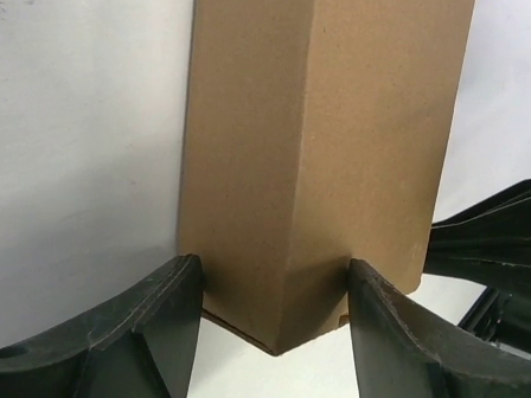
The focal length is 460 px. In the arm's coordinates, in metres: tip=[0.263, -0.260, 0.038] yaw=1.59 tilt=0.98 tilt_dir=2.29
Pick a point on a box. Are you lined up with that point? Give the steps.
Box: at (313, 103)
Where the gripper would land if it went straight down: (271, 259)
Error right in the image ~ -0.001 m
Error up in the image ~ 0.051 m
Image right, in the arm's axes = (cos(yaw), sin(yaw)) = (cos(1.59), sin(1.59)) = (-0.019, 1.000)
Image up, in the arm's axes = (-sin(yaw), cos(yaw)) = (-1.000, -0.019)
Move = error right * image right + error up * image up = -0.001 * (-0.019, 1.000) + 0.051 * (-1.000, -0.019) = (-0.051, -0.002) m
Goal = tip + move = (0.263, -0.260) + (-0.051, -0.002) = (0.212, -0.262) m
Length of the move = sqrt((-0.051)**2 + (-0.002)**2) = 0.051 m
Lined up (within 0.02 m)? 0.051 >= 0.02, so no
